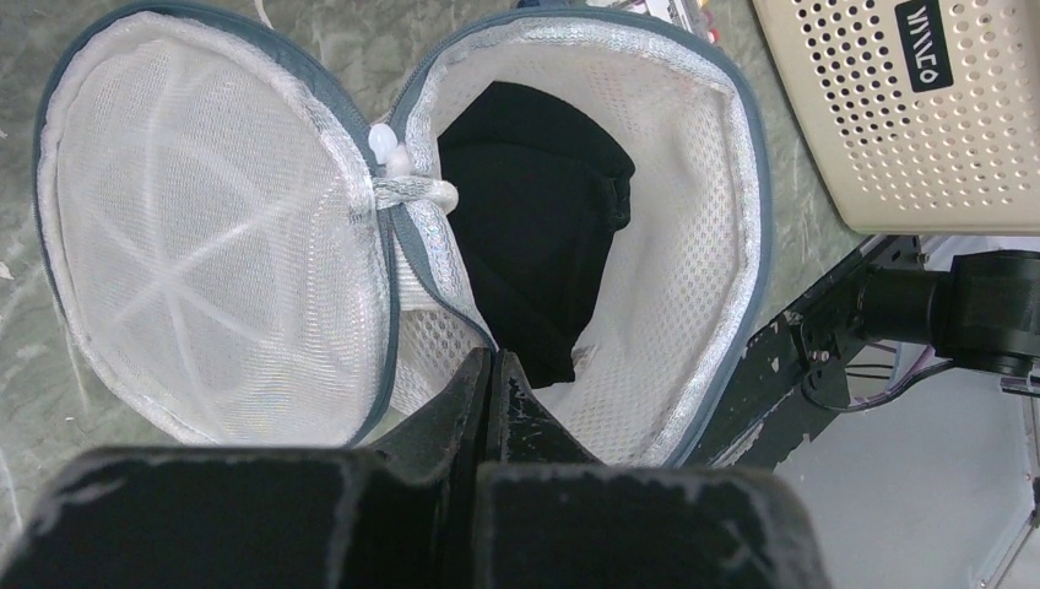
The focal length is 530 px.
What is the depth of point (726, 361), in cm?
20.3
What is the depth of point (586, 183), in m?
0.262
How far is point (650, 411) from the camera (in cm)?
20.1
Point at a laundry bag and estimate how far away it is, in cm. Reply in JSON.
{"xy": [297, 248], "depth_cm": 16.0}
